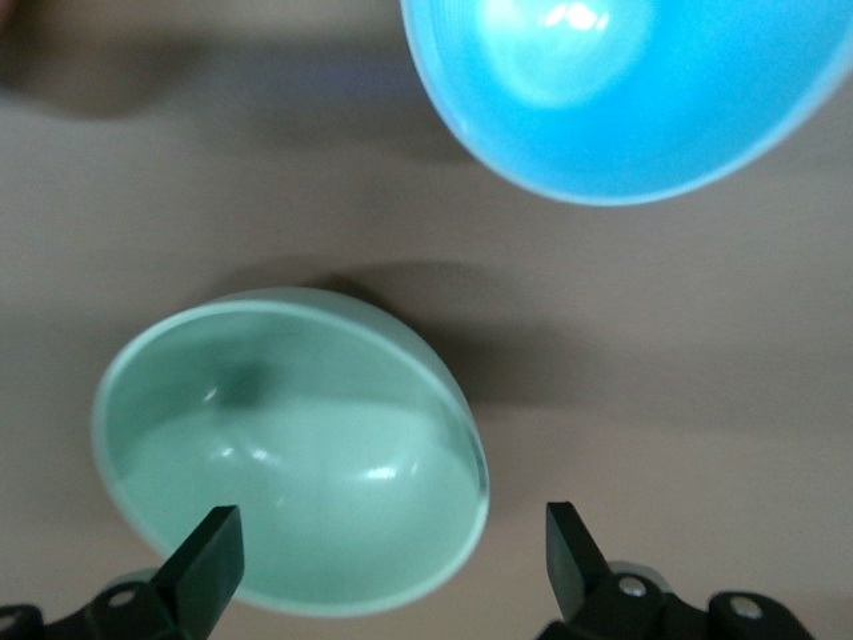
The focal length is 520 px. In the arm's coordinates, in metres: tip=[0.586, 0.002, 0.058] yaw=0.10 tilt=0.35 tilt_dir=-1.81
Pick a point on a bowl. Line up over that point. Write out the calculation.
Bowl: pixel (295, 406)
Going straight down, the gripper lands at: (419, 402)
Error right in the image ≈ -0.056 m
Error up in the image ≈ -0.006 m
Image right, in the arm's axes = (cos(yaw), sin(yaw)) = (cos(0.10), sin(0.10)) = (0.995, 0.100)
Image up, in the arm's axes = (-sin(yaw), cos(yaw)) = (-0.100, 0.995)
Move = error right × image right + error up × image up = -0.056 × (0.995, 0.100) + (-0.006) × (-0.100, 0.995) = (-0.055, -0.012) m
Target = tip + move = (0.586, 0.002) + (-0.055, -0.012) = (0.531, -0.010) m
Distance to move = √((-0.055)² + (-0.012)²) = 0.056 m
Lined up already (within 0.02 m)? 0.056 ≥ 0.02, so no
